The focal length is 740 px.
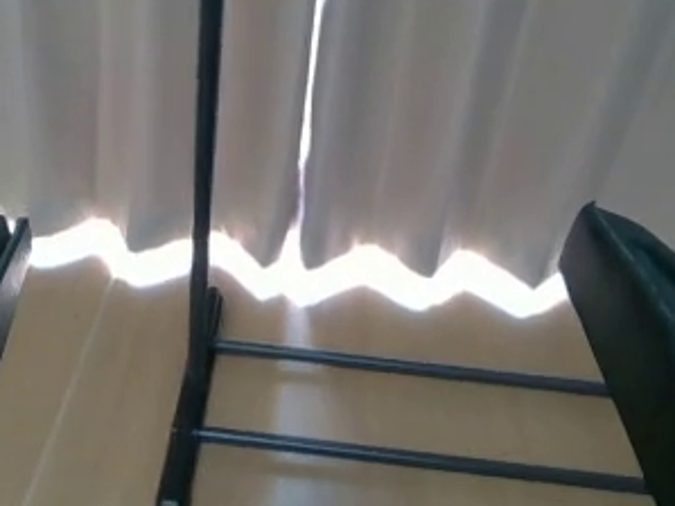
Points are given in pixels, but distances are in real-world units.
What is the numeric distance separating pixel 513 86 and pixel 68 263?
71.6 centimetres

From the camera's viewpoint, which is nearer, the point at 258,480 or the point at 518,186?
the point at 258,480

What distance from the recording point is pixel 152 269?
1150mm

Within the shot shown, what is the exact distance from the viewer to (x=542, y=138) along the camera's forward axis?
1063 mm

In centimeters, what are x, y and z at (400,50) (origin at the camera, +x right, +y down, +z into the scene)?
(7.8, -26.6, 98.4)

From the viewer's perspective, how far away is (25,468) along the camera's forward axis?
0.849m

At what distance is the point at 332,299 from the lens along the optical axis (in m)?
1.161

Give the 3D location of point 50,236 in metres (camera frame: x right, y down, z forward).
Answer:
(-0.475, -0.029, 1.154)

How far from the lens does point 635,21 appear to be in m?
0.966

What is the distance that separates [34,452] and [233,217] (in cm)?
46.8

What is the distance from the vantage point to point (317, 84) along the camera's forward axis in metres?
1.016

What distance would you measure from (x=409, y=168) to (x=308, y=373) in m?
0.331

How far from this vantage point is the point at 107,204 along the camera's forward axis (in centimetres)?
113.4

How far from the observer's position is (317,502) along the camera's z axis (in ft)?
2.878

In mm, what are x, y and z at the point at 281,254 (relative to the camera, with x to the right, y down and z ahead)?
(-96, 2, 1185)

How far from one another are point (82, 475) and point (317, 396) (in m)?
0.328

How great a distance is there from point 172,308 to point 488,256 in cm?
49.8

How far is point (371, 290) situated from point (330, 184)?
193 millimetres

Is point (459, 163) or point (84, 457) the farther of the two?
point (459, 163)

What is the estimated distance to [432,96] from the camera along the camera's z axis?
102.1 centimetres

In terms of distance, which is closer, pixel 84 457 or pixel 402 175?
pixel 84 457
